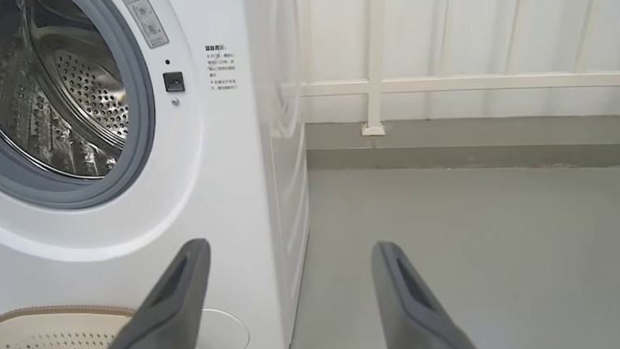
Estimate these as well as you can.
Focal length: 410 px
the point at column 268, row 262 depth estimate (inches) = 20.8
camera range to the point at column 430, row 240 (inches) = 36.5
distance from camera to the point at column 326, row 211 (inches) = 42.0
